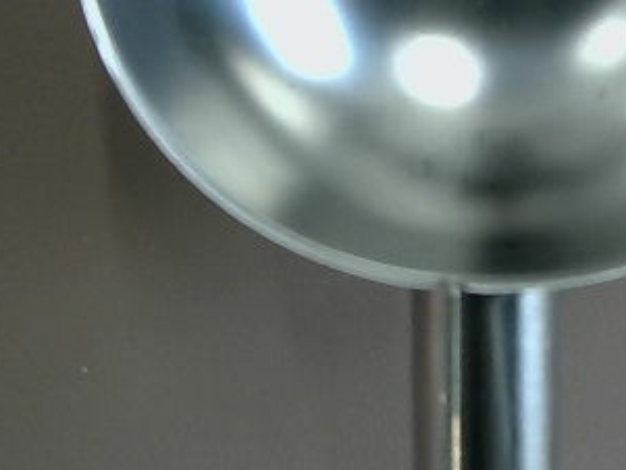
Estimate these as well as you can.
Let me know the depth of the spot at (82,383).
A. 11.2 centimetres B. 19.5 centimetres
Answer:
B. 19.5 centimetres
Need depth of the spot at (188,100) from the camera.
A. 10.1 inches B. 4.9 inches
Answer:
B. 4.9 inches
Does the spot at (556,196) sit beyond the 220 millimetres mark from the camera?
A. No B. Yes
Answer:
A. No
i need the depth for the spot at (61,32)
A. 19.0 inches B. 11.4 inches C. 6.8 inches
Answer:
C. 6.8 inches
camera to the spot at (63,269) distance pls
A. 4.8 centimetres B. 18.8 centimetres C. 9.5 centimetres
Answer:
B. 18.8 centimetres
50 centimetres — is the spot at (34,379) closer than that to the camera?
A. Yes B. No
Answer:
A. Yes
